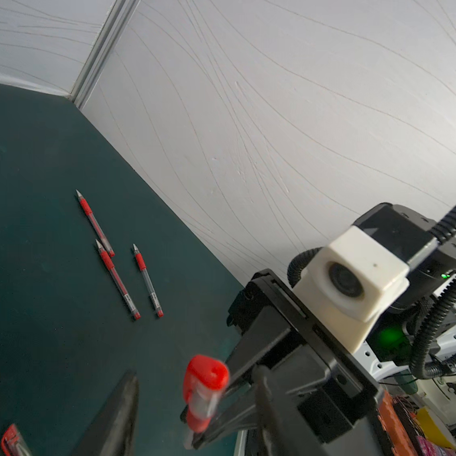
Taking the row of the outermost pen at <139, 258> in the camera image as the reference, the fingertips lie below it.
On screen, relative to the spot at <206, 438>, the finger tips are higher.
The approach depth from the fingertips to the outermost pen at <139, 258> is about 333 millimetres.
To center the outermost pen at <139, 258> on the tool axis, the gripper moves 97 millimetres to the left and 158 millimetres down.
